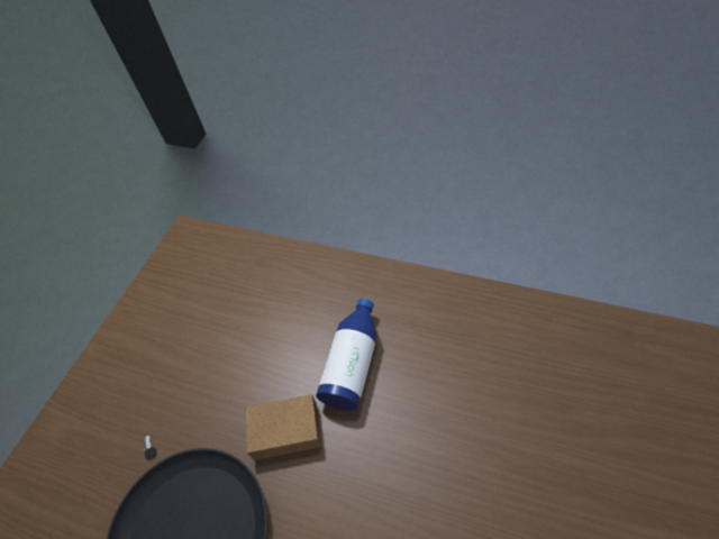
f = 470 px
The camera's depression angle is 54 deg.
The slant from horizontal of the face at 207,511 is 0 deg.
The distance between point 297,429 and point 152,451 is 24.7cm.
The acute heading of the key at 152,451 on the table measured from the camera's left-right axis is 65 deg.
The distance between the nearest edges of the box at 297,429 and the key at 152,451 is 15.7cm.
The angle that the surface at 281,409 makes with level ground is 0 deg.
